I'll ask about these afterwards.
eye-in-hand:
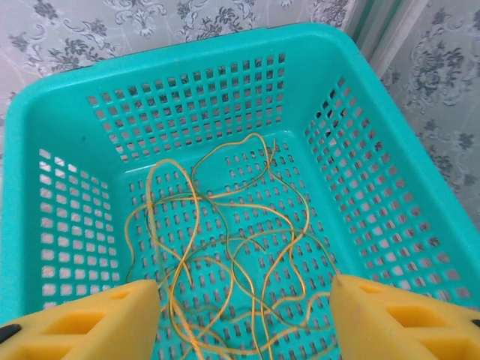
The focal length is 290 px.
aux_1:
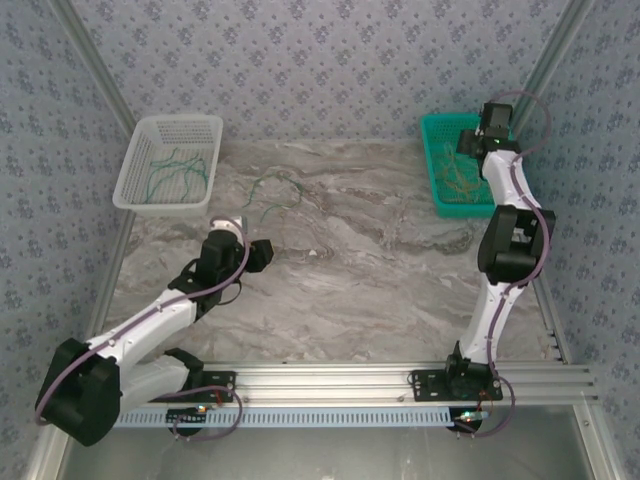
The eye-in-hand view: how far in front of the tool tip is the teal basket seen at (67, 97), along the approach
Estimated 0.154 m.
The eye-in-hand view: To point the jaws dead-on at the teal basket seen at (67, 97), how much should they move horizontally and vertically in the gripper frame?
0.130 m left and 0.035 m up should do it.
